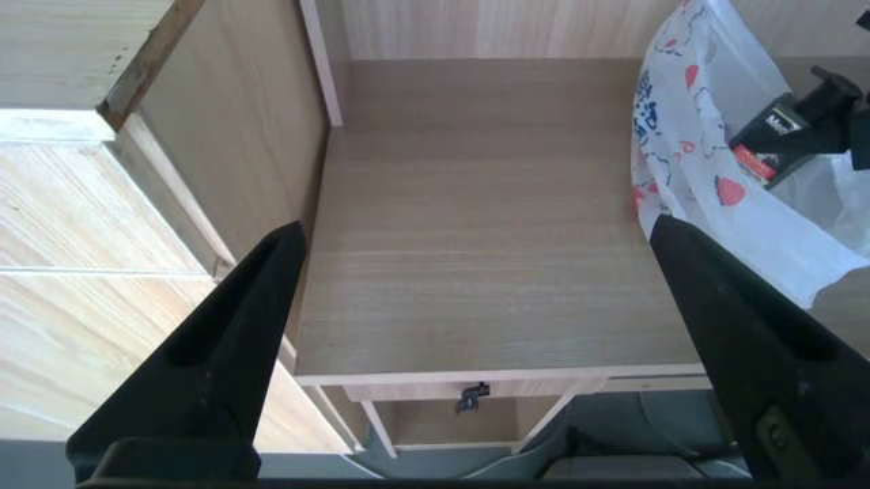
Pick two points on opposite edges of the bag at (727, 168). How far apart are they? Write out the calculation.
True span: about 28.4 cm
Endpoints: (643, 64), (822, 287)
Span in the image = sqrt((822 - 643)^2 + (287 - 64)^2) = 286 px
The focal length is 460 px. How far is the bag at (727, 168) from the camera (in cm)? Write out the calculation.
Distance from the camera = focal length * true span / span in the image = 460 * 28.4 / 286 = 45.7 cm
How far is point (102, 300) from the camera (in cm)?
35.9
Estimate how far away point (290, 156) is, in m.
0.447
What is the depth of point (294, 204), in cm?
46.5
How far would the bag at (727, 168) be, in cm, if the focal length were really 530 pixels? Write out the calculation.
Distance from the camera = focal length * true span / span in the image = 530 * 28.4 / 286 = 52.6 cm
